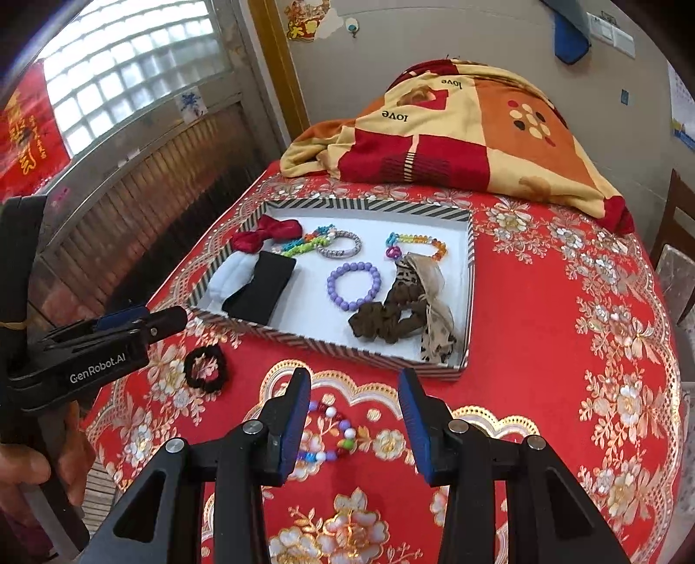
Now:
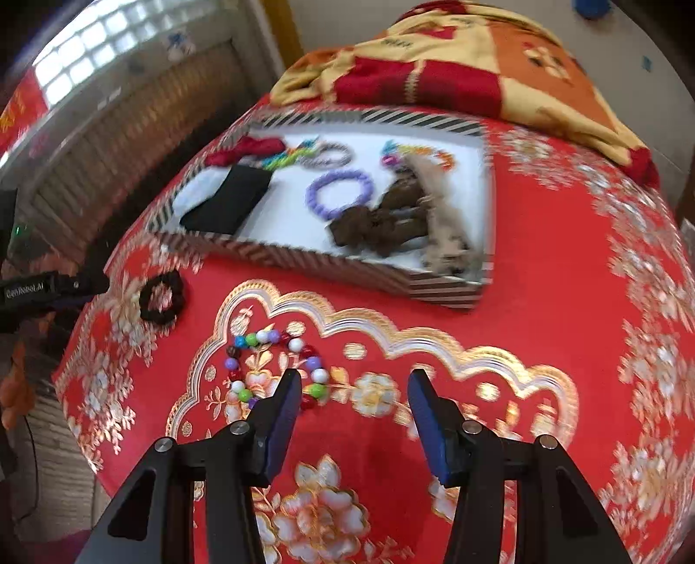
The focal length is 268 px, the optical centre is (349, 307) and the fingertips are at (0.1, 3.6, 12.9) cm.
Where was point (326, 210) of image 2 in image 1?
[345, 302]
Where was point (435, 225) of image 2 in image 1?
[430, 320]
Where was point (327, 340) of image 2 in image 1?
[353, 408]
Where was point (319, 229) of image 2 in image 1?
[340, 319]
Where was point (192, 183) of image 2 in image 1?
[223, 266]
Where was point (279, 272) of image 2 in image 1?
[311, 354]
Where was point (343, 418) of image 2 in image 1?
[367, 462]
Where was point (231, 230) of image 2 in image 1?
[267, 317]
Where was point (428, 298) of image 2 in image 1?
[426, 375]
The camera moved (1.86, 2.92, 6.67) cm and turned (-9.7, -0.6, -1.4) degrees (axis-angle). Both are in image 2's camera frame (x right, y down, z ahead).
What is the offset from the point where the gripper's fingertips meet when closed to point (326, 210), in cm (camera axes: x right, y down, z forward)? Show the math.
Same point in image 1: (345, 302)
Lens distortion: too large to triangulate
Depth by eye: about 22.1 cm
Right of the camera: about -2.0 cm
Down from the camera: about -8.4 cm
From the fingertips = (right, down, depth) - fingertips = (-2.0, -8.4, 22.1) - (0.1, 3.6, 12.9) = (-2.1, -12.0, 9.2) cm
Is that point where the fingertips would close? no
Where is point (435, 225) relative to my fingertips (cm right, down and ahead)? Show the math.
Same point in image 1: (430, 320)
Lens distortion: too large to triangulate
Depth by eye: about 16.7 cm
Right of the camera: about 5.7 cm
Down from the camera: about -5.5 cm
From the fingertips = (right, down, depth) - fingertips = (5.7, -5.5, 16.7) - (0.1, 3.6, 12.9) = (5.6, -9.1, 3.8) cm
Is that point where the fingertips would close? no
